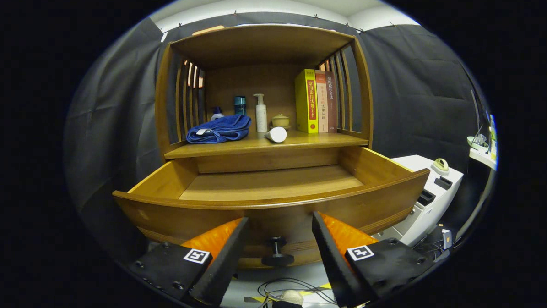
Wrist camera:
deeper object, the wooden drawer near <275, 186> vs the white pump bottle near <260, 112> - The white pump bottle
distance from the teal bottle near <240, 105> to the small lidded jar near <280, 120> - 18.9 cm
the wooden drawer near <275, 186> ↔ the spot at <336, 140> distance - 21.8 cm
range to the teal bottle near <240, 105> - 59.6 cm
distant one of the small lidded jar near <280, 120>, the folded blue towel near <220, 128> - The small lidded jar
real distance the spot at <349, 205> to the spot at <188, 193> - 39.2 cm
